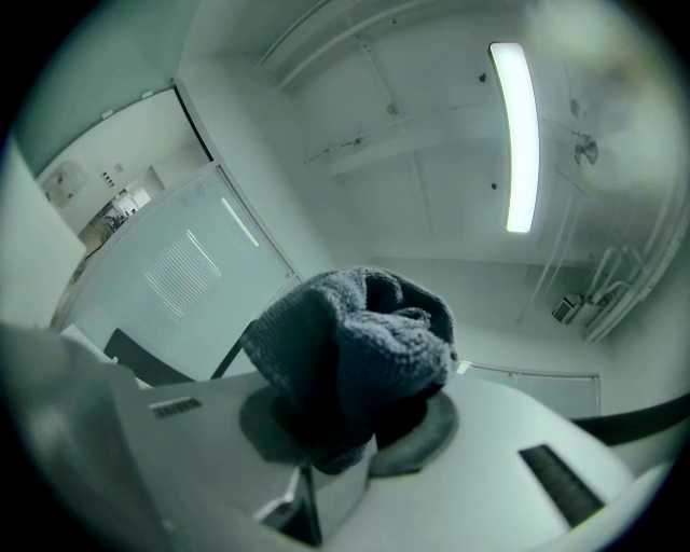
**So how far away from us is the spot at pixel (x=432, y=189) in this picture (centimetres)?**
163.8 centimetres

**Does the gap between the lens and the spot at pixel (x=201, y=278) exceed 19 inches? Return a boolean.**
true

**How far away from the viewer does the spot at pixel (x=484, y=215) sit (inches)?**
60.0 inches

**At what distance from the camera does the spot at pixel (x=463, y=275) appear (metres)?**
2.011 metres

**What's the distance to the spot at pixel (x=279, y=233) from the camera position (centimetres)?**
152.8 centimetres

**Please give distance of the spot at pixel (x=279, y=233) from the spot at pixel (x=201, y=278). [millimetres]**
825 millimetres

